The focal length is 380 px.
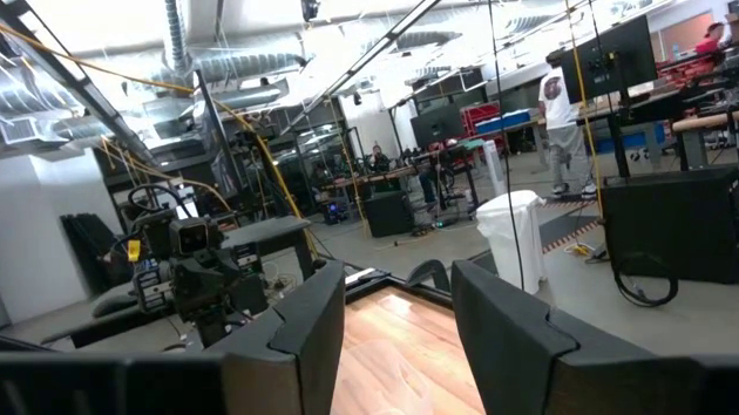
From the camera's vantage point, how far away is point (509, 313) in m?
0.075

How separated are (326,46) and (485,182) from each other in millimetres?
2889

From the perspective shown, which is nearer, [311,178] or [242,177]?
[242,177]

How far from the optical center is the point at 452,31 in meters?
5.517

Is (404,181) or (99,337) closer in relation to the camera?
(99,337)

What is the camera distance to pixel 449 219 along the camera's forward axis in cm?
491.3

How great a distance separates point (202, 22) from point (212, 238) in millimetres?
4299

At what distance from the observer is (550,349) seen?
0.202 ft

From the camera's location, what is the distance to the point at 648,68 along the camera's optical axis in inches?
96.74

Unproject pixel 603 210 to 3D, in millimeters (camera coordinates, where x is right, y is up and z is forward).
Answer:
(1383, -17, 2244)

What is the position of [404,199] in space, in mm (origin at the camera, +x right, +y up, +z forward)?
(441, 98, 4887)

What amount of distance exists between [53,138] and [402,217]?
436.3cm

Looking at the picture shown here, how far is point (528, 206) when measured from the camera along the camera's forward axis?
2.358 metres

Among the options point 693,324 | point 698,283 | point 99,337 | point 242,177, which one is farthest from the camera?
point 698,283

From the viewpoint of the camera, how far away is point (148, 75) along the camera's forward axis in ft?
13.719

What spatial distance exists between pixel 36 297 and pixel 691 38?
27.937 ft

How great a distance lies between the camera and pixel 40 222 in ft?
16.176

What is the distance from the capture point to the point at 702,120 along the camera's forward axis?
2.060 metres

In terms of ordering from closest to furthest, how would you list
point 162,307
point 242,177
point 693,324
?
1. point 162,307
2. point 242,177
3. point 693,324

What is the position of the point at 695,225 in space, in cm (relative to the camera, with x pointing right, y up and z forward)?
(167.5, -9.3, 194.8)

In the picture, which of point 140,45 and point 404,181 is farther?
point 404,181

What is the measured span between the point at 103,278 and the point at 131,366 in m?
6.422

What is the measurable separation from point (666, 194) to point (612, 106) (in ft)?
3.404
